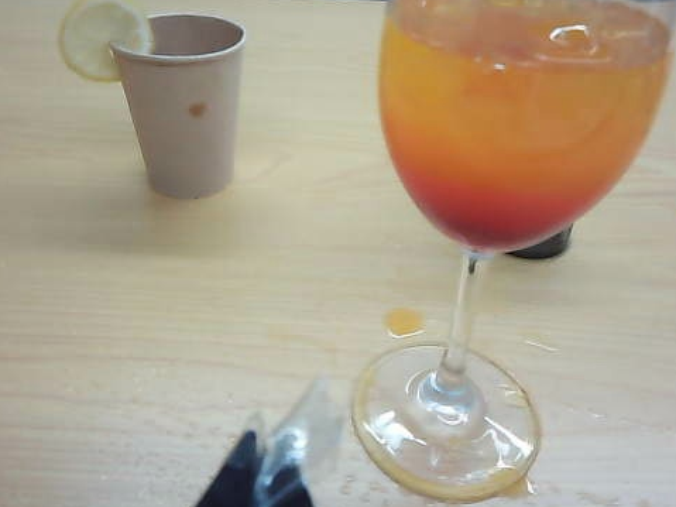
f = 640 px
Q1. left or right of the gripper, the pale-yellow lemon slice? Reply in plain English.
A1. Going by the photo, left.

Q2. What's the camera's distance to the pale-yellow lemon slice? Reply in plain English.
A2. 13.3in or so.

